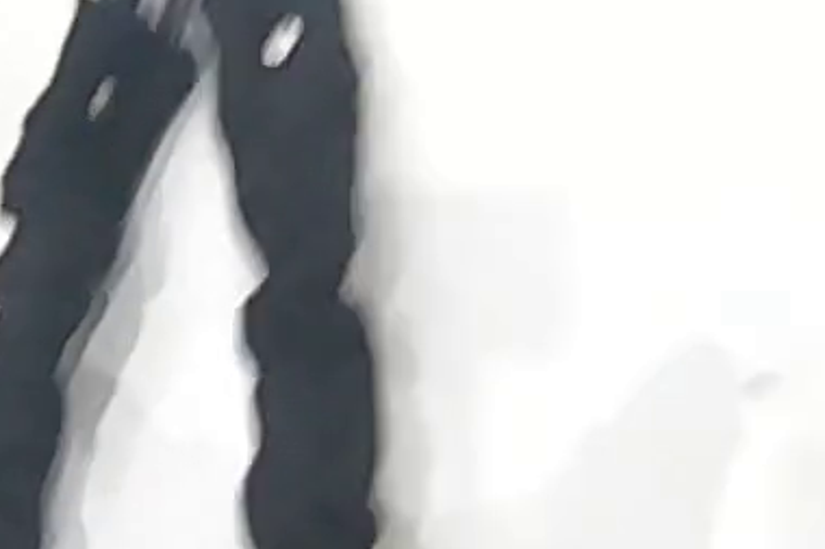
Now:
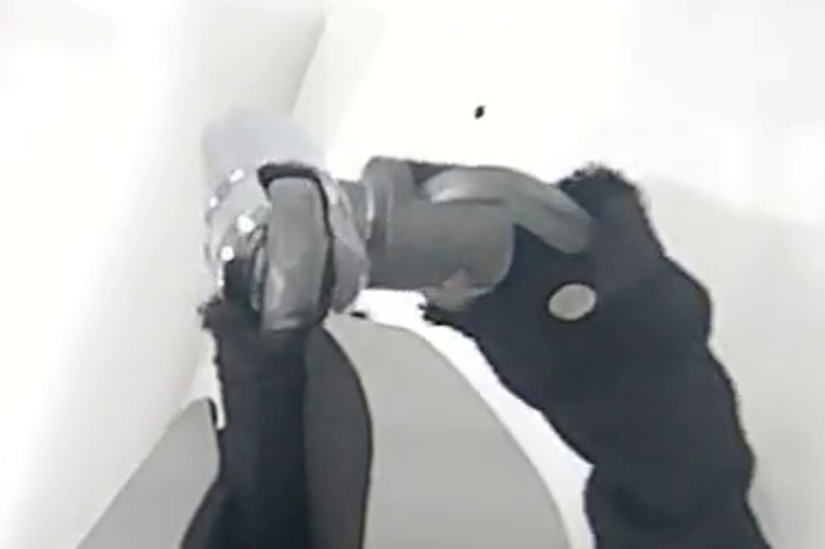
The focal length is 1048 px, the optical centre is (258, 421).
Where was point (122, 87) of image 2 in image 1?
out of view
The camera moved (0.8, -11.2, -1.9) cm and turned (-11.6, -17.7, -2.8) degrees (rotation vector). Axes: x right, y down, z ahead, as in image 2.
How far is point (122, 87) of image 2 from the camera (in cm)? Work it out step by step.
In image 1: out of view, so can't triangulate
Depth ≈ 22.9 cm
